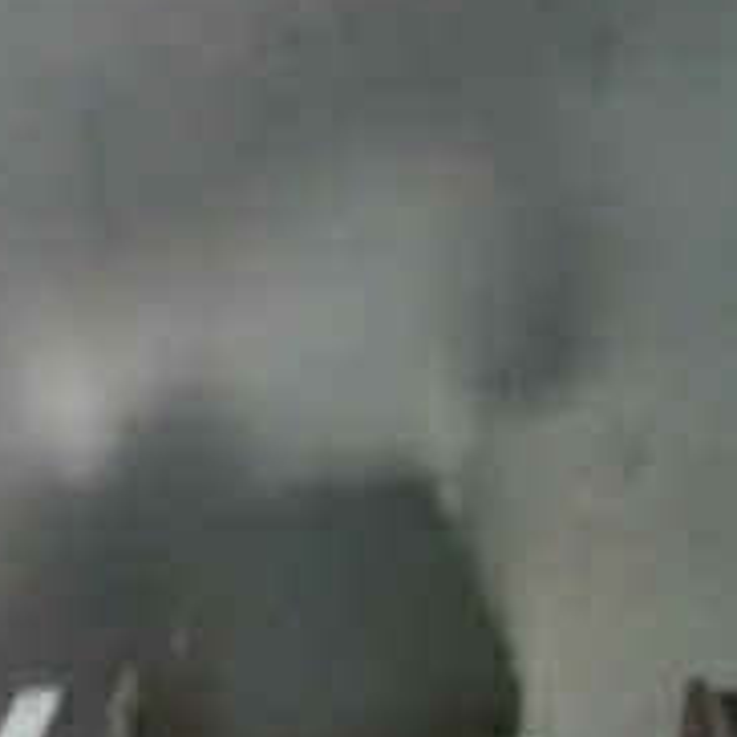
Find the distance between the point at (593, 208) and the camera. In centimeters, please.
9.5cm
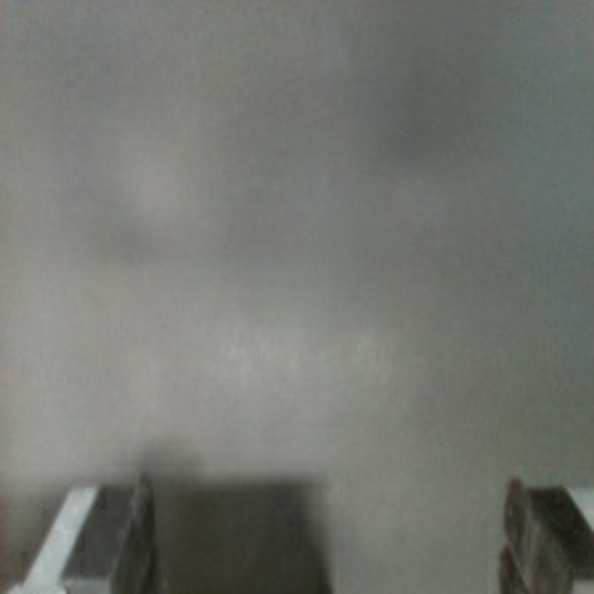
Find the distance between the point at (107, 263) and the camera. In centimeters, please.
10.0cm
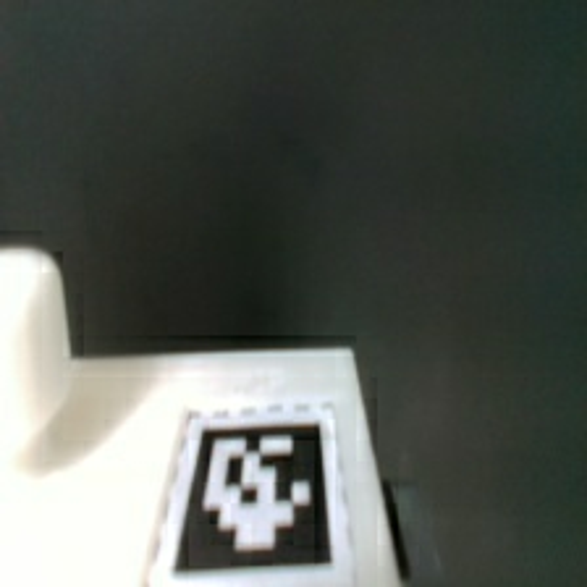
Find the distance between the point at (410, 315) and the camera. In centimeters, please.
13.7cm
